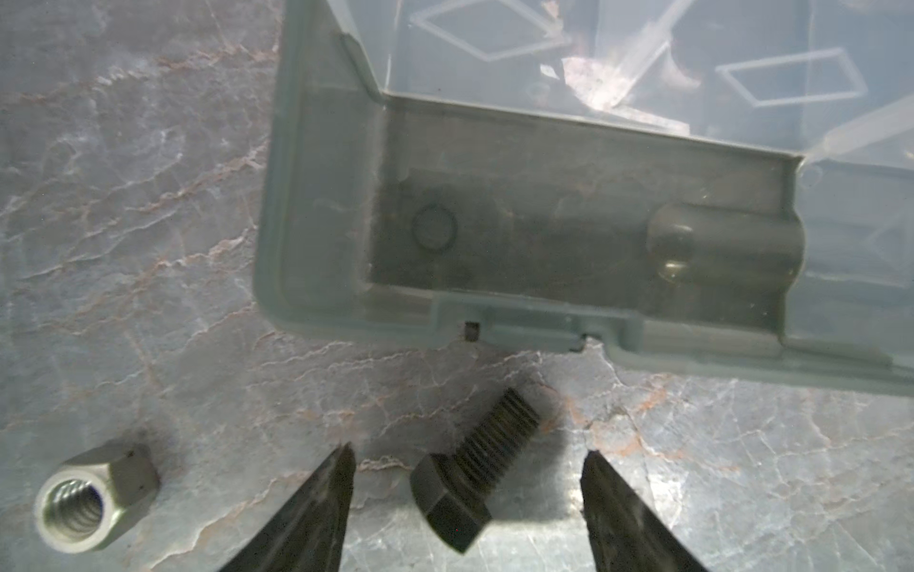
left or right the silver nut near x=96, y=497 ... Left
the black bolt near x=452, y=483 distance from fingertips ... 7 mm
